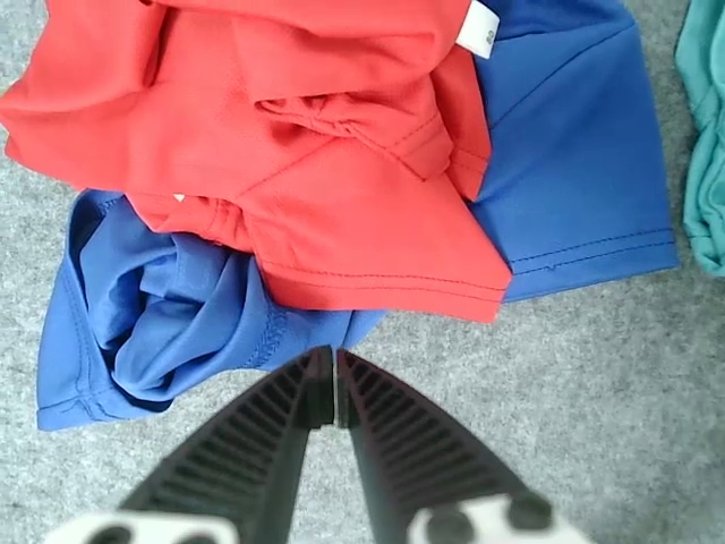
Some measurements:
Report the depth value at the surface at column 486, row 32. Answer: Around 181 mm.
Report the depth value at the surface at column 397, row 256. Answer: Around 203 mm.
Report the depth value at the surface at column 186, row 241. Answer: Around 189 mm.
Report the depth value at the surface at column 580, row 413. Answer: Around 241 mm.
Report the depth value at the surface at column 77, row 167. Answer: Around 205 mm.
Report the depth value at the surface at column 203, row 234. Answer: Around 191 mm.
